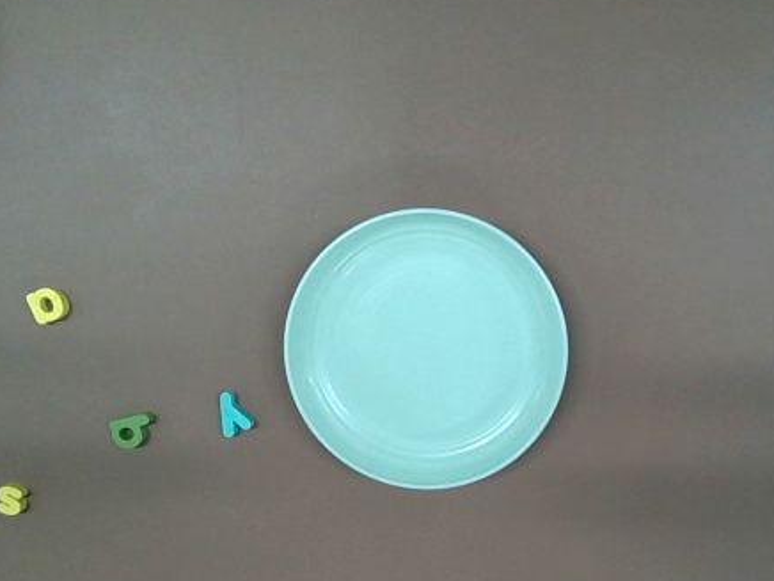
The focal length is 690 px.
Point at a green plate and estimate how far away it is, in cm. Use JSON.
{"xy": [425, 350], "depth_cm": 49.9}
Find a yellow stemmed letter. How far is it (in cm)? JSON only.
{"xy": [48, 306], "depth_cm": 51.2}
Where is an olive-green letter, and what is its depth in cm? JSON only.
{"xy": [132, 429], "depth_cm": 52.2}
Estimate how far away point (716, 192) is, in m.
0.471
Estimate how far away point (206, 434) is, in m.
0.528
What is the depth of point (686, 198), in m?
0.473
